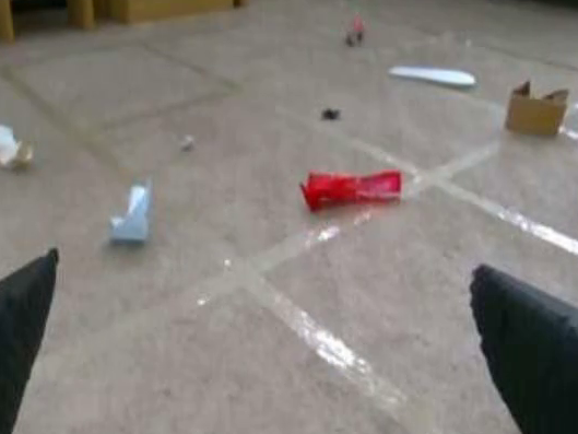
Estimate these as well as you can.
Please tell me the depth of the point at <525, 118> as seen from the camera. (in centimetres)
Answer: 150.4 centimetres
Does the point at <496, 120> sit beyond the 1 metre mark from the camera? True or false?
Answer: true
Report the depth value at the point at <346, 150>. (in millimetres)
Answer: 1336 millimetres
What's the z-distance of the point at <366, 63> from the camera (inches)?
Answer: 78.0 inches
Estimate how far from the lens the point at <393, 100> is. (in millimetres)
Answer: 1665 millimetres
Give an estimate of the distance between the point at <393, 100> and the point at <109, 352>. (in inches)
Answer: 46.2 inches
